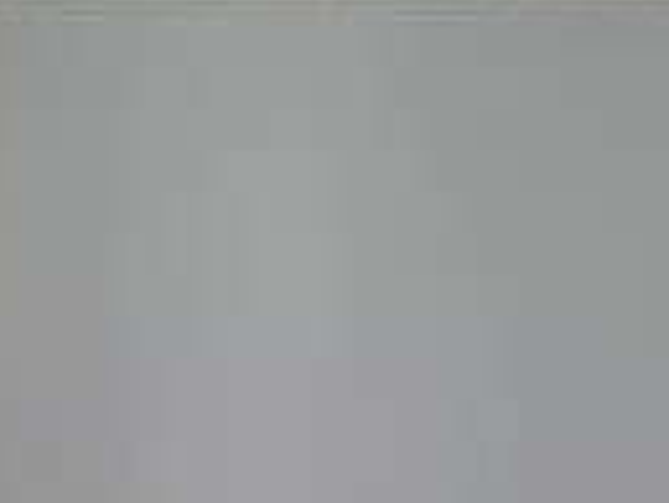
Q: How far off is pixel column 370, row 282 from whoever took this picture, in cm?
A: 45.1 centimeters
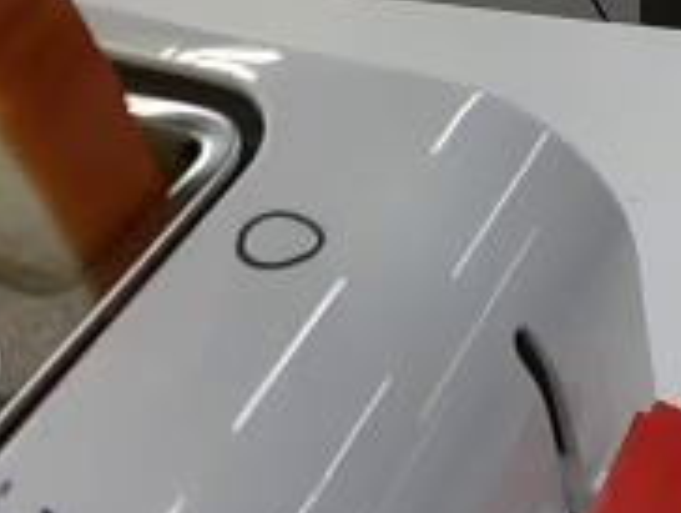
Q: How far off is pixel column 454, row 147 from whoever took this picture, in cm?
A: 16.7 centimeters
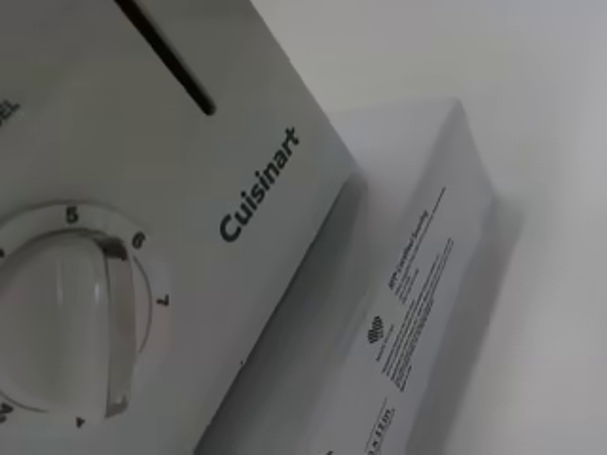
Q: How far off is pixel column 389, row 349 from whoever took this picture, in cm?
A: 17.6 centimeters
